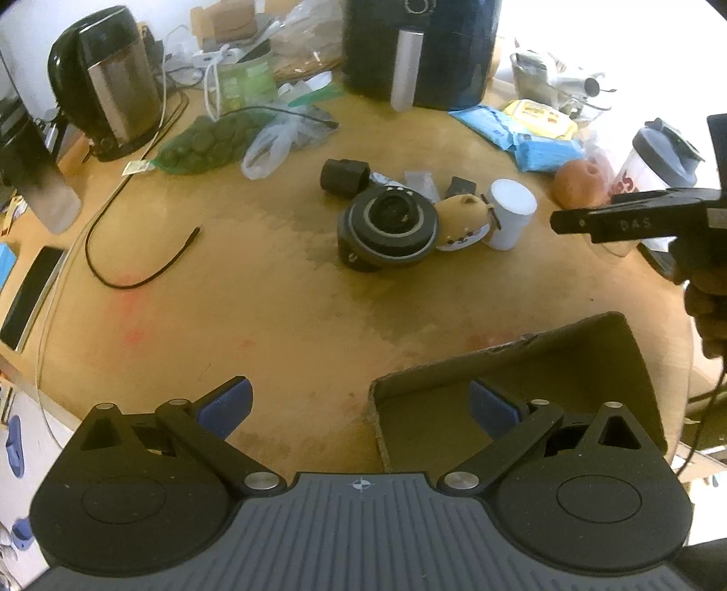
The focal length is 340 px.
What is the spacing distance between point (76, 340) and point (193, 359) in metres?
0.166

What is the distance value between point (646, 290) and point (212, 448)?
508 mm

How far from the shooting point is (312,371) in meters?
0.282

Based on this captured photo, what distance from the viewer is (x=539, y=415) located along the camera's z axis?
83 mm

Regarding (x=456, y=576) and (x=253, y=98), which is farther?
(x=253, y=98)

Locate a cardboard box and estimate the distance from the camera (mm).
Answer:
(523,387), 273 mm

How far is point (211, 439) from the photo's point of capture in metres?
0.074

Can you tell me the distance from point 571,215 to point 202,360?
328mm

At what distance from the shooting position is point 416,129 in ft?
1.503

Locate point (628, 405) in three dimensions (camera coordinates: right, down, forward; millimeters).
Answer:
(235, 89, 219)

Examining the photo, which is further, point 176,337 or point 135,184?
point 135,184

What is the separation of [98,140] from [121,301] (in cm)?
32.6

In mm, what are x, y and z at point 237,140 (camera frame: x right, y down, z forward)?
(-163, -217, 391)

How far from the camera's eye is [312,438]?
25.5 cm

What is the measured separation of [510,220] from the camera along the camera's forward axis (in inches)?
12.18

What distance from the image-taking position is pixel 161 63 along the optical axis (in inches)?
19.20

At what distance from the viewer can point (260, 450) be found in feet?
0.811

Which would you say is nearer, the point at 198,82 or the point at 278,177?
the point at 278,177
